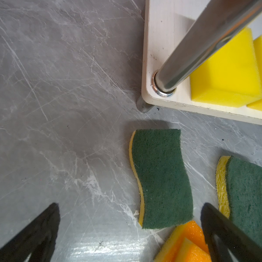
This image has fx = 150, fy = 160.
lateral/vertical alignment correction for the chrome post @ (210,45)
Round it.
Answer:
5 centimeters right, then 9 centimeters up.
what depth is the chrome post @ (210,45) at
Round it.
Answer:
Approximately 10 centimeters.
